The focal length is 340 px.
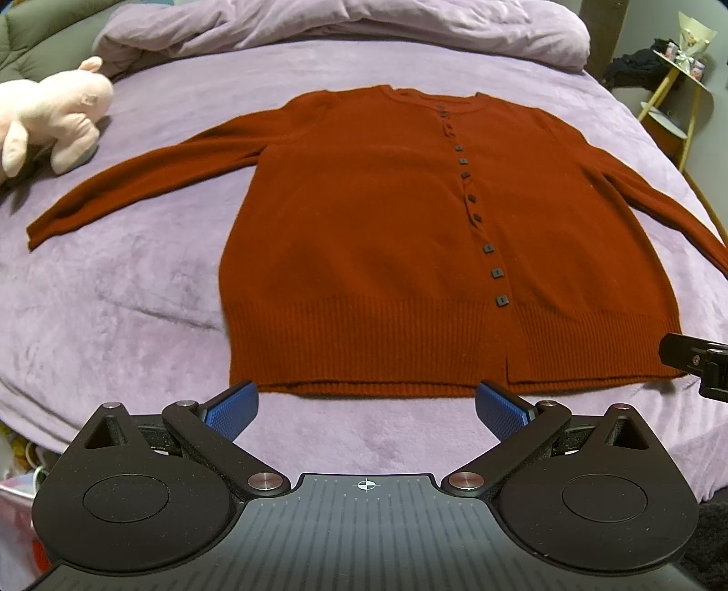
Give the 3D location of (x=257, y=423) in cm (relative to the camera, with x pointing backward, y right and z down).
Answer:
(-22.5, -7.6, 8.7)

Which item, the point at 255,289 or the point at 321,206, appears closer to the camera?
the point at 255,289

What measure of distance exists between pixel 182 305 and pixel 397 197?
233 mm

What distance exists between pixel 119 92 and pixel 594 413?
1196mm

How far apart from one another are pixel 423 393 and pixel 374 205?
0.187 m

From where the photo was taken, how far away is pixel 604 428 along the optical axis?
0.072 m

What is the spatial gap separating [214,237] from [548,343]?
0.327 meters

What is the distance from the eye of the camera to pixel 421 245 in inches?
11.79

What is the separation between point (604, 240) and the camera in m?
0.319

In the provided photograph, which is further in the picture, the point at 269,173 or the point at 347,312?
the point at 269,173

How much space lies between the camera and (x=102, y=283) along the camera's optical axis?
284 mm

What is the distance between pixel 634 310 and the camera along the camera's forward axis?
0.267 metres

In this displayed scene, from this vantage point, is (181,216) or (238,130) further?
(238,130)

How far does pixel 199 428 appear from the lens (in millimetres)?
79

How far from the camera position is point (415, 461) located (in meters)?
0.214

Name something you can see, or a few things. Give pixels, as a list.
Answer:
- pink plush toy [49, 113]

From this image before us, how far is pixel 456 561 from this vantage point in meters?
0.040

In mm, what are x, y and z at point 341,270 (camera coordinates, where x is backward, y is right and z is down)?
(-279, -18, -26)
